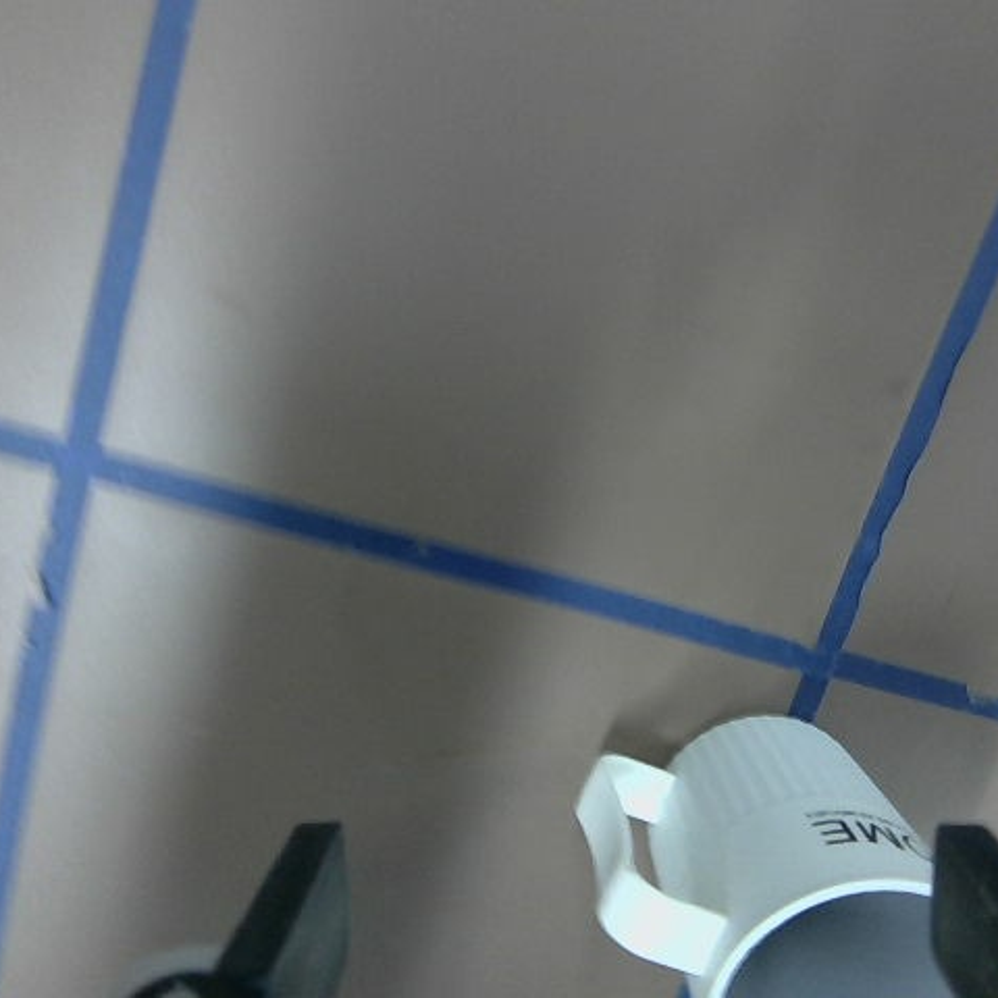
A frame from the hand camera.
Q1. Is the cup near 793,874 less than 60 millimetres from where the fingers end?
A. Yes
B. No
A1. B

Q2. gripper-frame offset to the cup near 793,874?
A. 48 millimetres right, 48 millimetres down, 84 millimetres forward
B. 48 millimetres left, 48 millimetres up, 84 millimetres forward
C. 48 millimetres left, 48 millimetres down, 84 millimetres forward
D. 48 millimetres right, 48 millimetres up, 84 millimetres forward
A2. A

